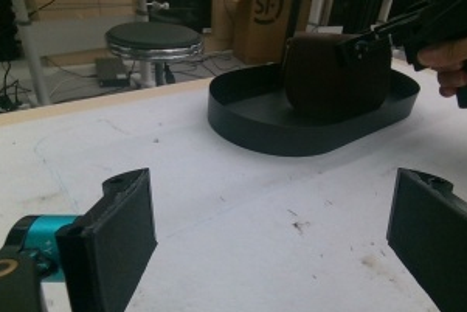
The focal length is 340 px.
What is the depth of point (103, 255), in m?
0.07
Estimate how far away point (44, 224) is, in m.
0.08
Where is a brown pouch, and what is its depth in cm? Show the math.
Position in the image: (334, 92)
Edge pixels: (282, 75), (387, 79)
Apparent size = sqrt((387 - 282)^2 + (79 - 75)^2) = 105 px
True size ≈ 11.7 cm
Distance from the camera = focal length * true size / apparent size = 340 * 11.7 / 105 = 37.9 cm
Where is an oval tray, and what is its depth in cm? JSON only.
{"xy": [300, 138], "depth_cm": 29.8}
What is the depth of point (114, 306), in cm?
7.6
